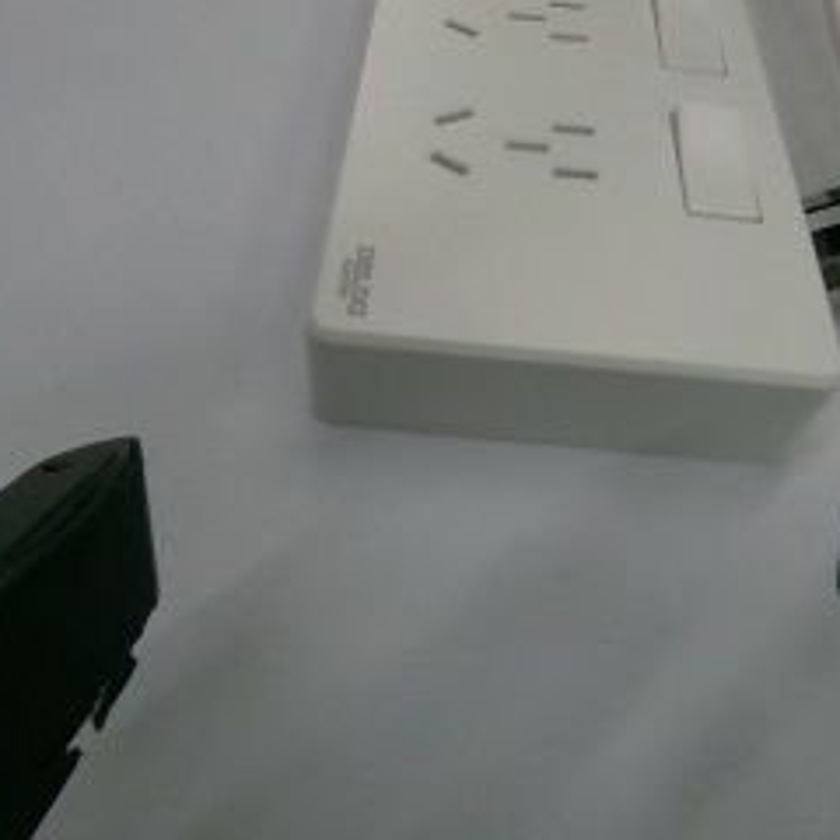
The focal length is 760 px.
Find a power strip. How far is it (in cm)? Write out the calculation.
Location: (572, 302)
Endpoints: (330, 229), (806, 229)
Size in pixels = 806 − 330 = 476 px
Real size ≈ 8.5 cm
Distance from the camera = focal length × real size ÷ size in pixels = 760 × 8.5 ÷ 476 = 13.6 cm
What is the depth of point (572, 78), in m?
0.156
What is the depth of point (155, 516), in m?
0.128
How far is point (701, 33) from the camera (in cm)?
16.7
